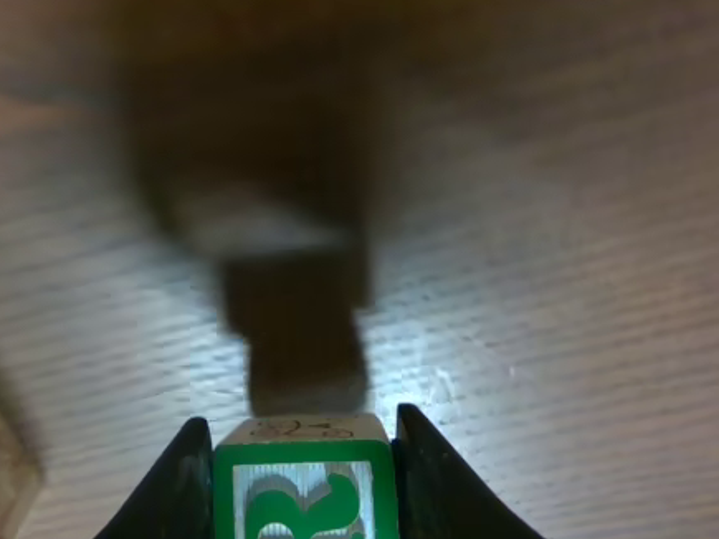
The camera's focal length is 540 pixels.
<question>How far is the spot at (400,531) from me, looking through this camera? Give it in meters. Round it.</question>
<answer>Approx. 0.09 meters.</answer>
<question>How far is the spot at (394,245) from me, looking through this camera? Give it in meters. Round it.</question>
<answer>Approx. 0.11 meters.</answer>
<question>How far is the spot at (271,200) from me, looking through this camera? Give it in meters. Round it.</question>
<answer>Approx. 0.10 meters.</answer>
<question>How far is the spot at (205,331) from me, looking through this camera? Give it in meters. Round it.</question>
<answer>Approx. 0.11 meters.</answer>
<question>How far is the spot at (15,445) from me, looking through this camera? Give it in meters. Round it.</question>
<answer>Approx. 0.12 meters.</answer>
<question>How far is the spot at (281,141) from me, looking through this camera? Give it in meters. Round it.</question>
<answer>Approx. 0.10 meters.</answer>
